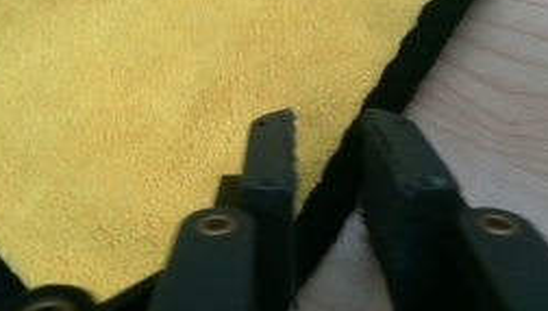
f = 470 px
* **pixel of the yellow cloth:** (101, 25)
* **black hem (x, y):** (438, 14)
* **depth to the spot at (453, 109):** 119 mm
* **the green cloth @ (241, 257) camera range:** Can't see any green cloth
